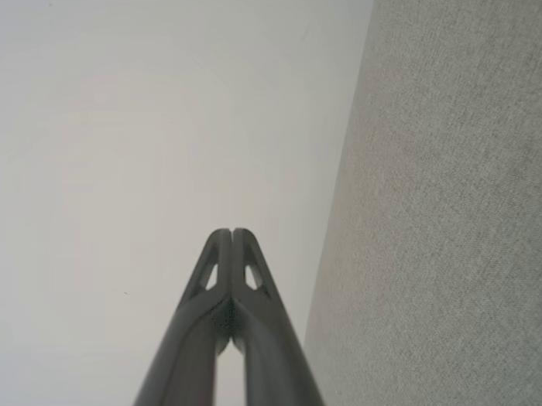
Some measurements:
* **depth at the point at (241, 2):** 48.4 cm
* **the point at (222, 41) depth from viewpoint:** 50.0 cm
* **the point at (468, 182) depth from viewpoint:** 19.9 cm
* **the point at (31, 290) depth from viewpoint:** 62.6 cm
